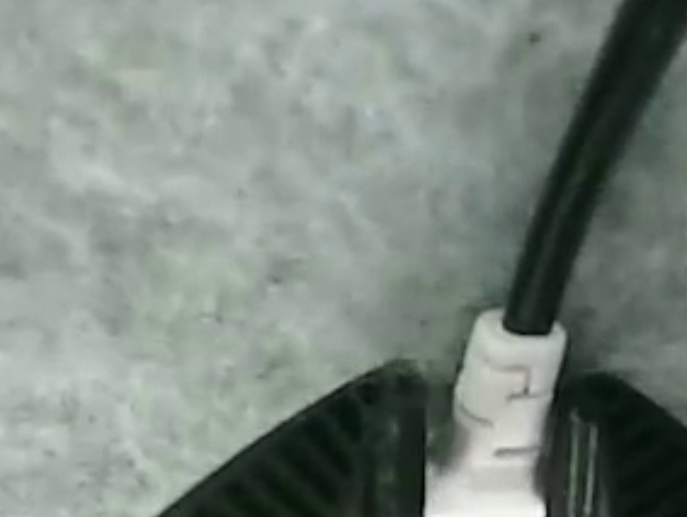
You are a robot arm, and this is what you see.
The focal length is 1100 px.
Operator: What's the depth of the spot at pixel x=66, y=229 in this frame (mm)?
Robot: 121 millimeters
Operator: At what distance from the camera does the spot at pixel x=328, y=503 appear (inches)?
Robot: 4.1 inches
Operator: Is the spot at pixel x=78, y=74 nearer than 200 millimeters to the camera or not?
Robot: yes
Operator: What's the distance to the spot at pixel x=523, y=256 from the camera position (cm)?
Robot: 10.9 centimeters
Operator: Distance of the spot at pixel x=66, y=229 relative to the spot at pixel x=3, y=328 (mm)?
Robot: 19 millimeters
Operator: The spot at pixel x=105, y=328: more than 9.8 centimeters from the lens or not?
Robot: yes
